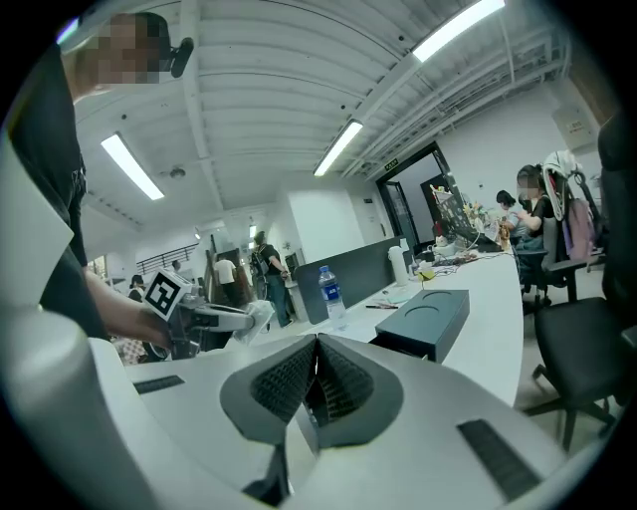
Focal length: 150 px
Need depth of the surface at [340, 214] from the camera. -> 303.2 cm
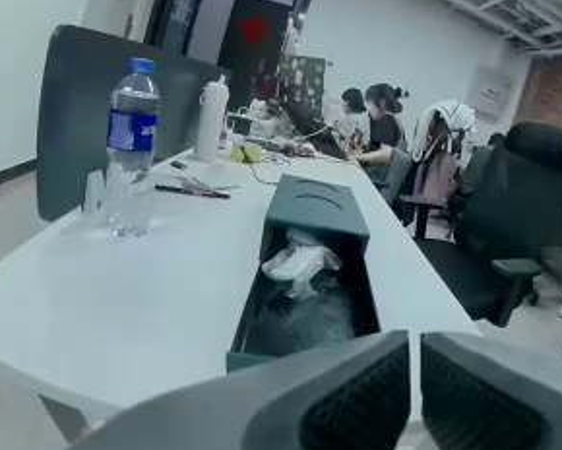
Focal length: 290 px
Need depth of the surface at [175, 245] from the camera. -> 44.1 cm
